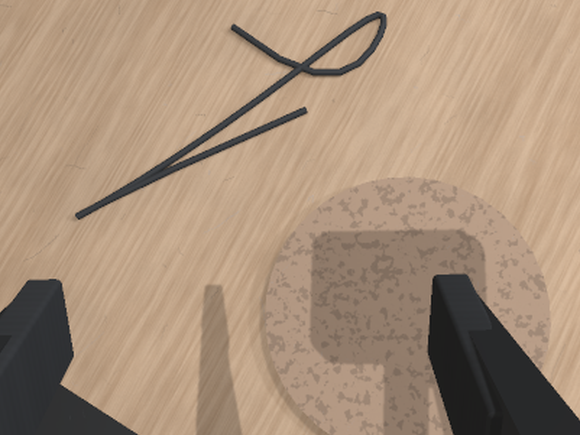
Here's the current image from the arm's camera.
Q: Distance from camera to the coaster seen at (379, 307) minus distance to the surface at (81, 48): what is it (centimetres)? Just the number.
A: -6.6
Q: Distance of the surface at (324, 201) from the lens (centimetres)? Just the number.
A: 27.5
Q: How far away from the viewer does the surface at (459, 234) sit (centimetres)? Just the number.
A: 25.6
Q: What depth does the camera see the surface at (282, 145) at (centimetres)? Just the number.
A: 28.6
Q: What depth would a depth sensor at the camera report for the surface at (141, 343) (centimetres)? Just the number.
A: 27.5
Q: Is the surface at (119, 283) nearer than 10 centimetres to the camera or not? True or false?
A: false
